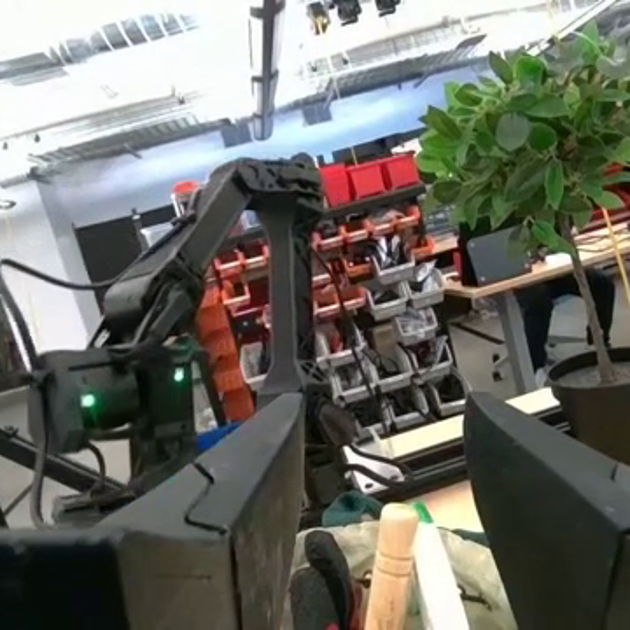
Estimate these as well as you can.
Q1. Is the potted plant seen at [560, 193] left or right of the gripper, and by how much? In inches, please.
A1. 7.4 in to the right

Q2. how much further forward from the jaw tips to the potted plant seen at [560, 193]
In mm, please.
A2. About 385 mm

